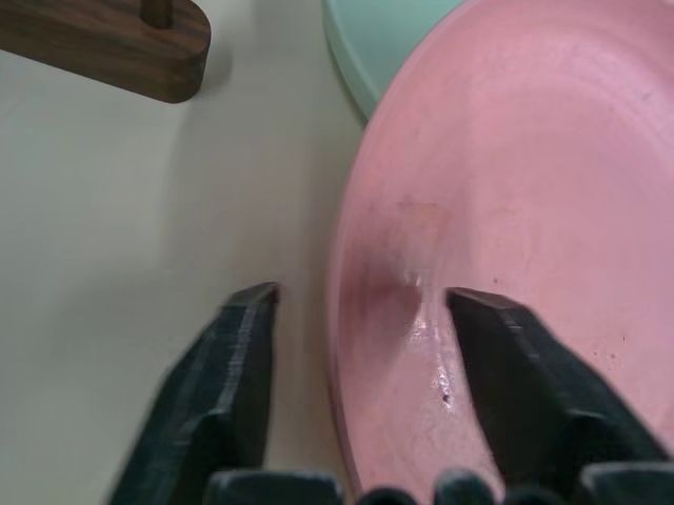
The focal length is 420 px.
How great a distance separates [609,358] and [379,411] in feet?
0.283

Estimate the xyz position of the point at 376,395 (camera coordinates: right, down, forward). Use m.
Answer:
(0.011, 0.035, 0.104)

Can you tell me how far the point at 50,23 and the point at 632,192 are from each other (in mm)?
195

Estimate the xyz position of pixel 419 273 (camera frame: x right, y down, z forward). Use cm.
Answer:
(2.5, 0.5, 11.6)

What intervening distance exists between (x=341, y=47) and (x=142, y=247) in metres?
0.093

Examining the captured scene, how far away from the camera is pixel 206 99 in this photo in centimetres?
13.9

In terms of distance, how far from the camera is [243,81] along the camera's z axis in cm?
14.4

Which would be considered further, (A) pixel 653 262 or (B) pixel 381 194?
(A) pixel 653 262

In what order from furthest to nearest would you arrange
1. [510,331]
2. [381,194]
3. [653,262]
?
[653,262], [381,194], [510,331]

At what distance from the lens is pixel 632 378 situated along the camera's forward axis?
0.453ft

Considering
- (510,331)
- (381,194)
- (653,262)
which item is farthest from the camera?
(653,262)

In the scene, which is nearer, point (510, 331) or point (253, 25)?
point (510, 331)

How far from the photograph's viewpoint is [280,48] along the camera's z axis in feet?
0.500

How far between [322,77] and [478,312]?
11.1 cm

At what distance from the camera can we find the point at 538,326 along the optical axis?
76 millimetres

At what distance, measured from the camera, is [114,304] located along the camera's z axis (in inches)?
4.27

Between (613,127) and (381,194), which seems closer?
(381,194)

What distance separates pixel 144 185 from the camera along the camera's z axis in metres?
0.122

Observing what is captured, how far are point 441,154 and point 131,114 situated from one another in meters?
0.096

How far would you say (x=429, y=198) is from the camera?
119mm

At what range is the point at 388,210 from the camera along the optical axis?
111mm

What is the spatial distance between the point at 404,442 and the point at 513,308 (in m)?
0.049

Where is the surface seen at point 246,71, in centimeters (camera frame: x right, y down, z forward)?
(-3.0, -6.5, 14.6)
